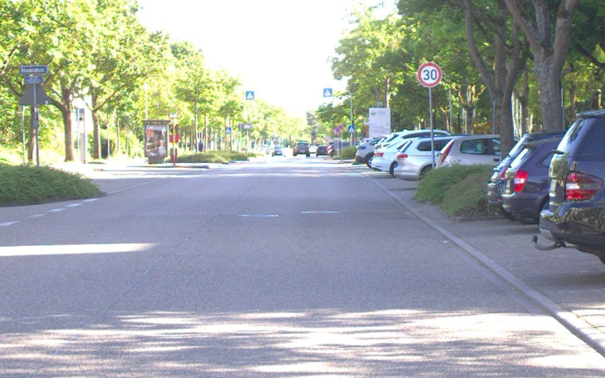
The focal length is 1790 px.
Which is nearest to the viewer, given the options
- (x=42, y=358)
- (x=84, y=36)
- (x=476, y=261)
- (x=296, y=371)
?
(x=296, y=371)

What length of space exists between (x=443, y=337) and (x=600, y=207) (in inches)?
171

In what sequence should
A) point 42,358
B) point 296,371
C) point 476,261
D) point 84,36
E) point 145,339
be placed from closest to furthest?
point 296,371, point 42,358, point 145,339, point 476,261, point 84,36

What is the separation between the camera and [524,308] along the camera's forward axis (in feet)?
51.3

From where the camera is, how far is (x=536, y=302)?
16.2 meters

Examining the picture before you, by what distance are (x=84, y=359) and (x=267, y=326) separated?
90.6 inches

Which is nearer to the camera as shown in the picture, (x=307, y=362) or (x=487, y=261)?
(x=307, y=362)

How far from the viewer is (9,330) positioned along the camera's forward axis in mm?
13866

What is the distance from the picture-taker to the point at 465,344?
1292cm

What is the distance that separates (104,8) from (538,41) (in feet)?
96.7

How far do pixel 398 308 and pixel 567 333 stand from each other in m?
2.20

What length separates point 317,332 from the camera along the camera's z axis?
13.7 m

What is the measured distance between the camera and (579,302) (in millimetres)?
15613

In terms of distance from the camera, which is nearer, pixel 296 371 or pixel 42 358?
pixel 296 371

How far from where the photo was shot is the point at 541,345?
1290 centimetres

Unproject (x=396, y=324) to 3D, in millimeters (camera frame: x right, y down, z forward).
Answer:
(753, 1075, 14329)

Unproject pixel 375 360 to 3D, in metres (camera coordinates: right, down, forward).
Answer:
(0.49, 1.15, 12.13)

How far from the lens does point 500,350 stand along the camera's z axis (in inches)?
498

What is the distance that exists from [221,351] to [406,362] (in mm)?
1425

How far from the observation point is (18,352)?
1250cm

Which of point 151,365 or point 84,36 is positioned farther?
point 84,36

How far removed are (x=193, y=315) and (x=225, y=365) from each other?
10.9 feet

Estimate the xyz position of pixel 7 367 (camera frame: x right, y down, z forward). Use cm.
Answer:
(-192, 115, 1173)
